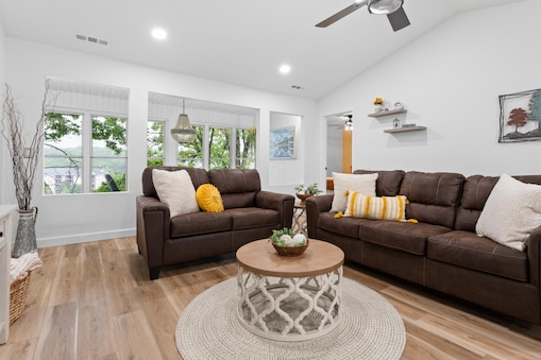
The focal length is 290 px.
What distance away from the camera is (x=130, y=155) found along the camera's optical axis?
13.5 ft

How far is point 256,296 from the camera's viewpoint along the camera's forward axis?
7.51 feet

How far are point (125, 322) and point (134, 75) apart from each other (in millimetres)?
3280

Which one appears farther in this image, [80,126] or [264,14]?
[80,126]

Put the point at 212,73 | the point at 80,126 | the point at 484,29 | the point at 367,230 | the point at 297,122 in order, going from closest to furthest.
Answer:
the point at 367,230 < the point at 484,29 < the point at 212,73 < the point at 80,126 < the point at 297,122

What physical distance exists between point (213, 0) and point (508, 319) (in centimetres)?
391

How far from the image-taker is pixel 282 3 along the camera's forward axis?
3.26 meters

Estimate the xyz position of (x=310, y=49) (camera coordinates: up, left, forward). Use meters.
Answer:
(1.96, -0.61, 4.17)

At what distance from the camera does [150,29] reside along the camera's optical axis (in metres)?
3.45

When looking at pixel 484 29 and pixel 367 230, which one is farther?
pixel 484 29

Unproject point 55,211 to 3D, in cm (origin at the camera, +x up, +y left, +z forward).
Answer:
(-37, 258, 375)

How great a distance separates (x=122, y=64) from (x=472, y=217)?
14.8ft

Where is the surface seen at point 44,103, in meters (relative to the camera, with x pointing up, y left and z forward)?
(0.91, 2.65, 3.57)

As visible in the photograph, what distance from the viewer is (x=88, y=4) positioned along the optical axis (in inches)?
118

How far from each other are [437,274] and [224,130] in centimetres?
588

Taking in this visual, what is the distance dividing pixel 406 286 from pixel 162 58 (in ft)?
13.3

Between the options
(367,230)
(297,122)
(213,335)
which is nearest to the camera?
(213,335)

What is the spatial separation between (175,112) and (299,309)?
219 inches

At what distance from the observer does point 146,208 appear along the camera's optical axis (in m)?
2.70

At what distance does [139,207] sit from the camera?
117 inches

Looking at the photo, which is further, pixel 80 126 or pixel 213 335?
pixel 80 126

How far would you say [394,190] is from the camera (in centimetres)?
311

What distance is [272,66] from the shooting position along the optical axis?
4533 mm
